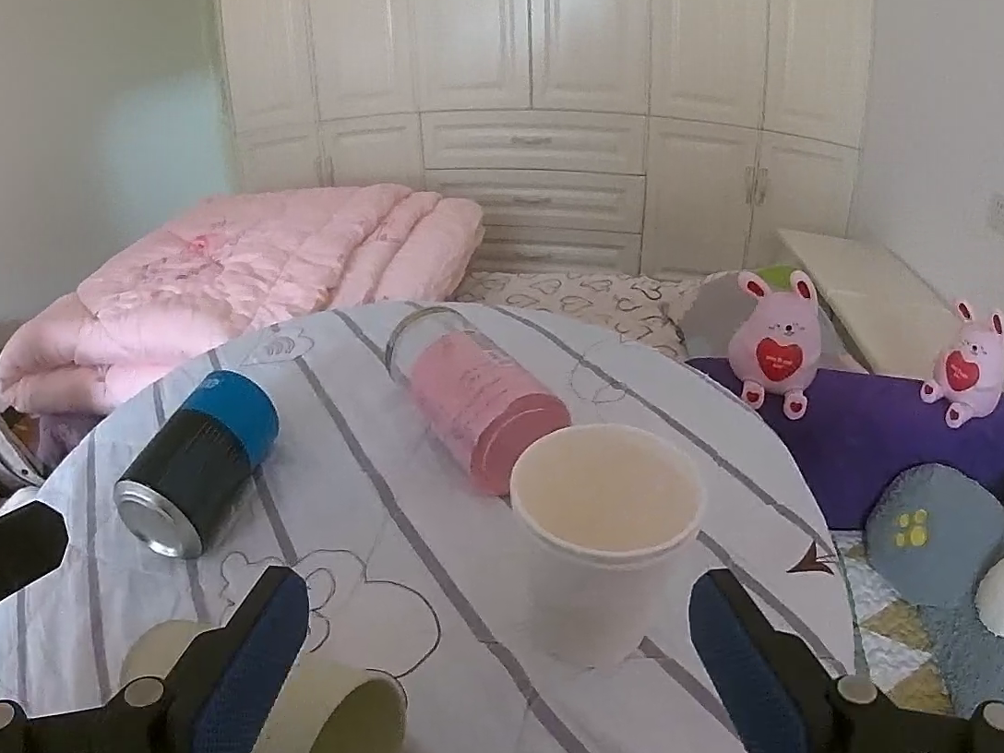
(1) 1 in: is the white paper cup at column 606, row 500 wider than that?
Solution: Yes
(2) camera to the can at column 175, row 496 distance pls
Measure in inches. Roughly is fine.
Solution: 10 in
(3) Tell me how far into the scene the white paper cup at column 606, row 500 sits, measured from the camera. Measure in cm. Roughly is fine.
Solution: 21 cm
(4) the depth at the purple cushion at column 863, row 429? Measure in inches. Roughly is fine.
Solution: 24 in
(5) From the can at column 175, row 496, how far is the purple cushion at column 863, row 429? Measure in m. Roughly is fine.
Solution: 0.71 m
